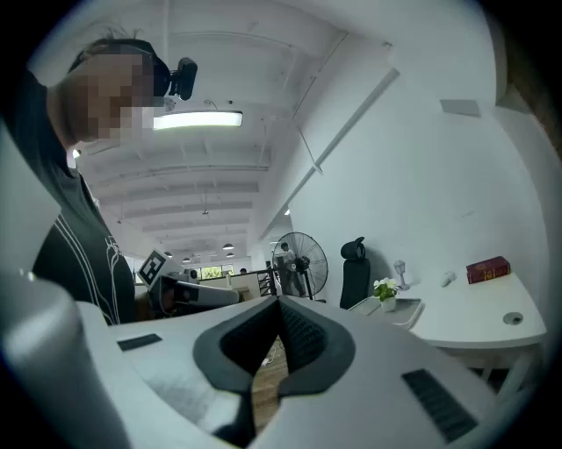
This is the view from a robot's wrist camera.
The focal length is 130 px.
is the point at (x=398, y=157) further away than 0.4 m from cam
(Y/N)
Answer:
Y
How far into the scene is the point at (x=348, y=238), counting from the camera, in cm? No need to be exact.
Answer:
approximately 118 cm
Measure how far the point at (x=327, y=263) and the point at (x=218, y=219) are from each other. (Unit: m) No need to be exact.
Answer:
approximately 4.43 m
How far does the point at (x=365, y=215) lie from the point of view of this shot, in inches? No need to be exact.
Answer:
approximately 39 in
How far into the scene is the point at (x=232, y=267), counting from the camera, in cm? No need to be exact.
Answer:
approximately 501 cm
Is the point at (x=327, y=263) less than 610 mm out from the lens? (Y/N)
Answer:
N
